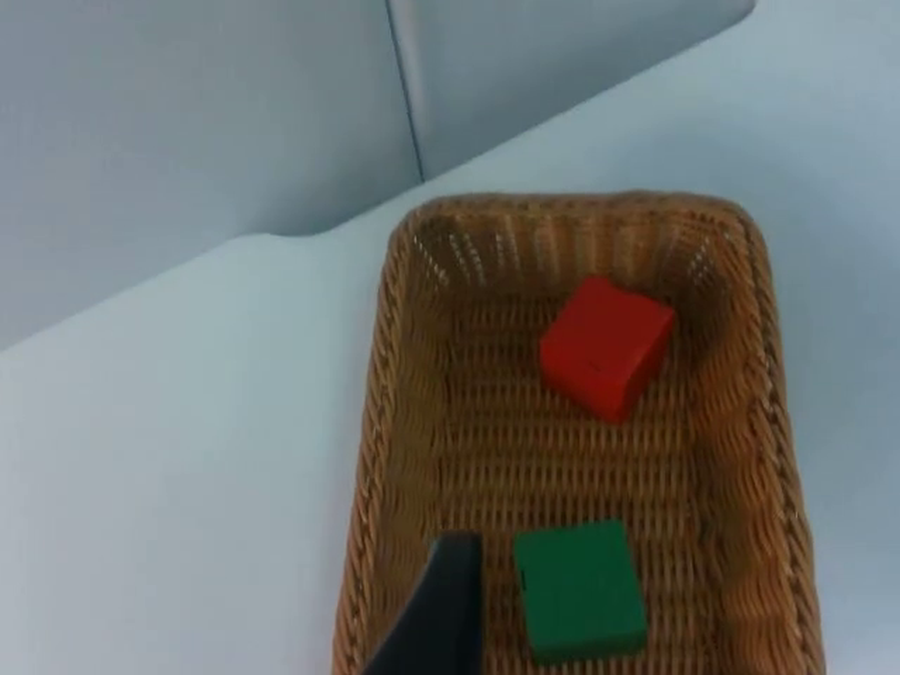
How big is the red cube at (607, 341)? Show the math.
Real size ~ 6.6 cm
Opposite edges: (571, 399), (639, 292)
Size in the image = sqrt((639 - 571)**2 + (399 - 292)**2) = 127 px
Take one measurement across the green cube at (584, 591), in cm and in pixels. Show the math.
Real size ~ 4.9 cm
Opposite edges: (522, 602), (639, 583)
Size in the image = sqrt((639 - 522)**2 + (602 - 583)**2) = 119 px
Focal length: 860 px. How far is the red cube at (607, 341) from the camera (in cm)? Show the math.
Distance from the camera = focal length * real size / size in the image = 860 * 6.6 / 127 = 44.7 cm
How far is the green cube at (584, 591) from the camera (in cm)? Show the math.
Distance from the camera = focal length * real size / size in the image = 860 * 4.9 / 119 = 35.4 cm
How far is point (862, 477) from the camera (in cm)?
44.0
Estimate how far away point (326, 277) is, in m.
0.53
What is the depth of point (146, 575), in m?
0.45
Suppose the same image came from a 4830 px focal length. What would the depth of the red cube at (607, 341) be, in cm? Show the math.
Distance from the camera = focal length * real size / size in the image = 4830 * 6.6 / 127 = 251.0 cm
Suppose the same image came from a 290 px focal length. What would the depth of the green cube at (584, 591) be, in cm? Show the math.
Distance from the camera = focal length * real size / size in the image = 290 * 4.9 / 119 = 11.9 cm
